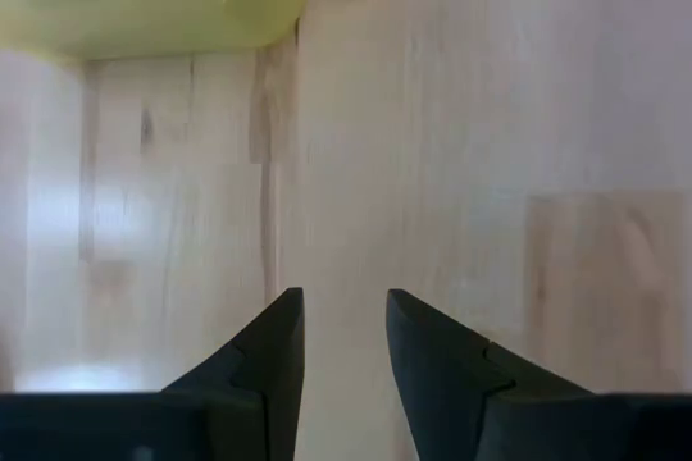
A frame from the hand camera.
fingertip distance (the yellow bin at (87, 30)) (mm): 159
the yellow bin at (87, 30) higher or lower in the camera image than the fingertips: higher
